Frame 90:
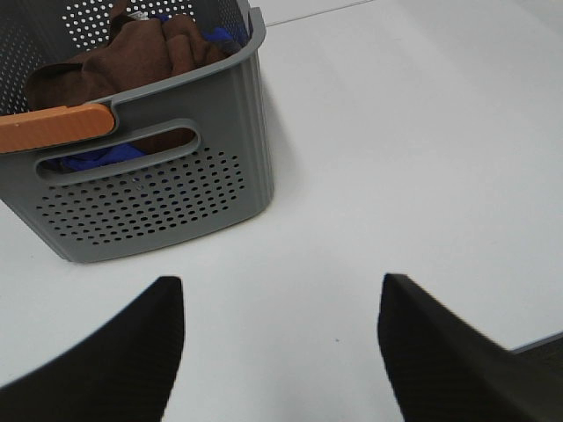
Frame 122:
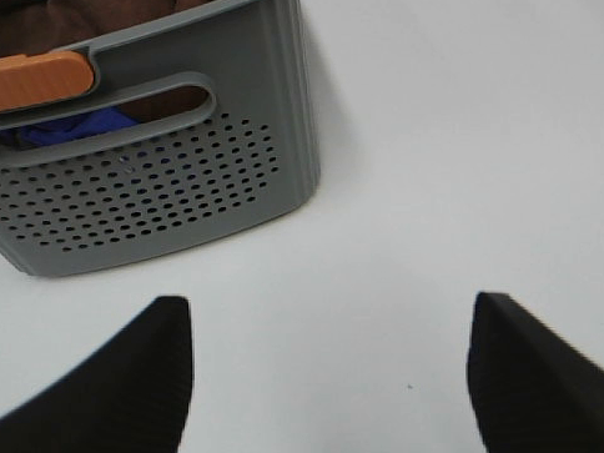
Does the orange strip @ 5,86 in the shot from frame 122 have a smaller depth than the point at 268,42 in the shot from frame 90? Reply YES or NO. YES
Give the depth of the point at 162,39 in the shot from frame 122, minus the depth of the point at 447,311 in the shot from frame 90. 0.198 m
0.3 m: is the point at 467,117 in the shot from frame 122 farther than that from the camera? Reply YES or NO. YES
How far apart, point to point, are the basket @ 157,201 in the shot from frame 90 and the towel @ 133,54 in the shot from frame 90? 0.150 m
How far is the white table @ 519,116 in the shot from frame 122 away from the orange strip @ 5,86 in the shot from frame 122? 0.367 m
